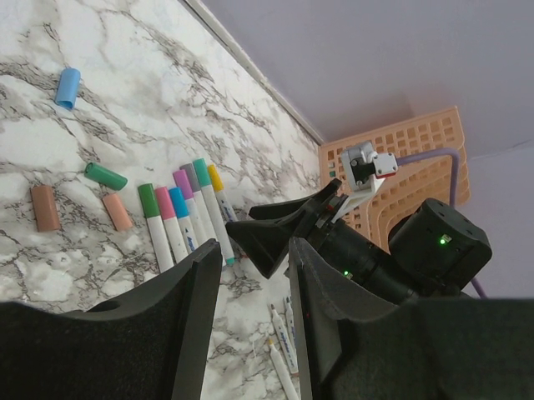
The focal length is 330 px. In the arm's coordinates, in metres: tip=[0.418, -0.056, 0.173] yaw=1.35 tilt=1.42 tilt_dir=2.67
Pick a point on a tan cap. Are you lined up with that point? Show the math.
Tan cap: pixel (47, 217)
Going straight down, the gripper lands at: (67, 280)
Offset right in the picture ~ -0.028 m
Offset up in the picture ~ 0.037 m
Picture right, in the arm's axes = (cos(yaw), sin(yaw)) = (cos(1.35), sin(1.35)) = (0.219, 0.976)
Picture up, in the arm's axes = (-sin(yaw), cos(yaw)) = (-0.976, 0.219)
Move = offset right * picture right + offset up * picture up = -0.028 * (0.219, 0.976) + 0.037 * (-0.976, 0.219) = (-0.042, -0.019) m
New position = tip + move = (0.418, -0.056) + (-0.042, -0.019) = (0.376, -0.075) m
Length of the move = sqrt((-0.042)**2 + (-0.019)**2) = 0.046 m
Lined up (within 0.02 m)? 0.046 >= 0.02, so no
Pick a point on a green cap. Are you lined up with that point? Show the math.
Green cap: pixel (147, 195)
Going straight down, the gripper lands at: (67, 280)
Offset right in the picture ~ 0.046 m
Offset up in the picture ~ 0.081 m
Picture right, in the arm's axes = (cos(yaw), sin(yaw)) = (cos(1.35), sin(1.35)) = (0.219, 0.976)
Picture up, in the arm's axes = (-sin(yaw), cos(yaw)) = (-0.976, 0.219)
Move = offset right * picture right + offset up * picture up = 0.046 * (0.219, 0.976) + 0.081 * (-0.976, 0.219) = (-0.069, 0.063) m
New position = tip + move = (0.418, -0.056) + (-0.069, 0.063) = (0.349, 0.007) m
Length of the move = sqrt((-0.069)**2 + 0.063**2) = 0.093 m
Lined up (within 0.02 m)? 0.093 >= 0.02, so no
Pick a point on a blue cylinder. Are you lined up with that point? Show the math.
Blue cylinder: pixel (69, 81)
Going straight down, the gripper lands at: (67, 280)
Offset right in the picture ~ -0.039 m
Offset up in the picture ~ 0.142 m
Picture right, in the arm's axes = (cos(yaw), sin(yaw)) = (cos(1.35), sin(1.35)) = (0.219, 0.976)
Picture up, in the arm's axes = (-sin(yaw), cos(yaw)) = (-0.976, 0.219)
Move = offset right * picture right + offset up * picture up = -0.039 * (0.219, 0.976) + 0.142 * (-0.976, 0.219) = (-0.147, -0.007) m
New position = tip + move = (0.418, -0.056) + (-0.147, -0.007) = (0.271, -0.063) m
Length of the move = sqrt((-0.147)**2 + (-0.007)**2) = 0.147 m
Lined up (within 0.02 m)? 0.147 >= 0.02, so no
